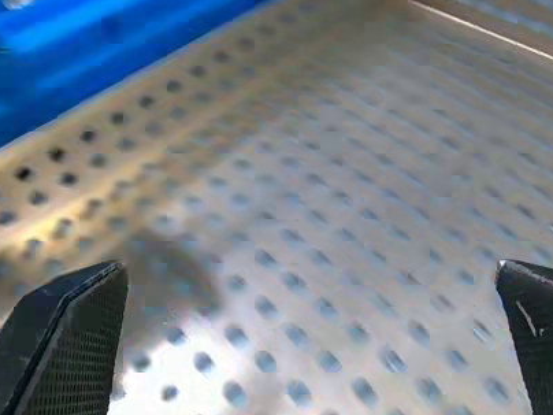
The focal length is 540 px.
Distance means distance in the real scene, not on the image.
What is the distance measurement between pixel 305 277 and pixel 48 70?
0.453 ft

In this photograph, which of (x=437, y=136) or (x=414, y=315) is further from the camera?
(x=437, y=136)

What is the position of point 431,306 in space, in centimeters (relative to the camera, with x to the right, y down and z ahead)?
(5.7, 3.6, 19.9)

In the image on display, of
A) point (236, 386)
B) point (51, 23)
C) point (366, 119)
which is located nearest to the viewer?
point (236, 386)

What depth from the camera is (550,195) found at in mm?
233

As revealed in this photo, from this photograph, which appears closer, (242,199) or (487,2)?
(242,199)

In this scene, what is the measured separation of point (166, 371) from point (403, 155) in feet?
0.466

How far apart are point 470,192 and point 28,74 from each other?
7.60 inches

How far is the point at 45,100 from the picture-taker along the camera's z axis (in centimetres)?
23.2

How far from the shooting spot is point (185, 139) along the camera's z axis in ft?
0.840

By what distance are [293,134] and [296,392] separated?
0.413ft

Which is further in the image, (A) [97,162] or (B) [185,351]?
(A) [97,162]

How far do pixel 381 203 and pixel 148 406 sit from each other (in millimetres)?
124

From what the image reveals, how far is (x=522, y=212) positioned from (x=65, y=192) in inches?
7.62

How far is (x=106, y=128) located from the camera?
24.1 cm

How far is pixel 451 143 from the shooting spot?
0.255 m

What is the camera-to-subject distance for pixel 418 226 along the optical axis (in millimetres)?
223

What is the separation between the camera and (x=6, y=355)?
0.065m

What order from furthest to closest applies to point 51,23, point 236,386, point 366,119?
point 366,119
point 51,23
point 236,386

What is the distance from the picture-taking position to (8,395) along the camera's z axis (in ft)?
0.193

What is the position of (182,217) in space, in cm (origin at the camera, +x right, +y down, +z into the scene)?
(-4.0, 0.4, 22.7)

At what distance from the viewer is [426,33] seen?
311 millimetres

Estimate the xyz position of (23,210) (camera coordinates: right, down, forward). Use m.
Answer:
(-0.106, 0.001, 0.220)
